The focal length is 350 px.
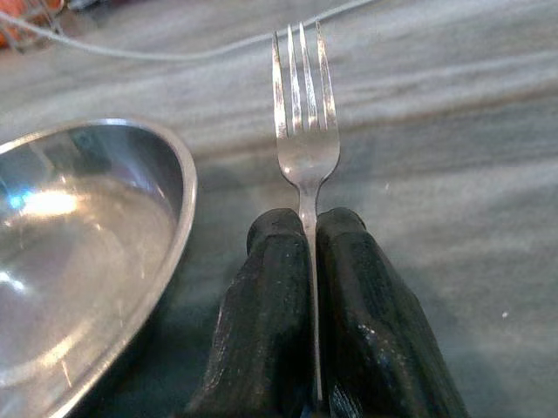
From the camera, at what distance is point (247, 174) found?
0.484ft

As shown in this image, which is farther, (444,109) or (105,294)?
(444,109)

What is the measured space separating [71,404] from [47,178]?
117mm

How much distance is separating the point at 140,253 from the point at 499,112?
0.149m

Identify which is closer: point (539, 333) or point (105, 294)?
point (539, 333)

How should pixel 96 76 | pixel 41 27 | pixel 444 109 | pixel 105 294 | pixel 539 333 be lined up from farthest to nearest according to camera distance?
pixel 41 27 → pixel 96 76 → pixel 444 109 → pixel 105 294 → pixel 539 333

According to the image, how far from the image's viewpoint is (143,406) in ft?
0.310

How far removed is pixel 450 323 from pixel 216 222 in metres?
0.084

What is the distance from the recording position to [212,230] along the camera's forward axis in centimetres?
13.1

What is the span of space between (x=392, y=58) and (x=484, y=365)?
154 millimetres

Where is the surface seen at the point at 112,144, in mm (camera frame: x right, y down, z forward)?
(-72, -26, 153)

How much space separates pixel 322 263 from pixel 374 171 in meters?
0.062

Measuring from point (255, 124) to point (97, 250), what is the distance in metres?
0.090

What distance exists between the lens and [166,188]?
14.3 cm

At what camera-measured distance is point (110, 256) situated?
0.136 meters

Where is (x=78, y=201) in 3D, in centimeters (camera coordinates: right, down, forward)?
(-9.1, -0.1, 15.9)

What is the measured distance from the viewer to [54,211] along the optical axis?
0.520 feet

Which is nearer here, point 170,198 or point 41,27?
point 170,198

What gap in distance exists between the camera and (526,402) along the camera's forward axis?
0.247 ft

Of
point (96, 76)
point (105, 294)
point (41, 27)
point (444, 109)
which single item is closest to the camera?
point (105, 294)

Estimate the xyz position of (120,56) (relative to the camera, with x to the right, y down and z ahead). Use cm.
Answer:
(-13.3, -12.4, 29.6)

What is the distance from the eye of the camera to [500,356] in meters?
0.082

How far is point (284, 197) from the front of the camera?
0.432 ft
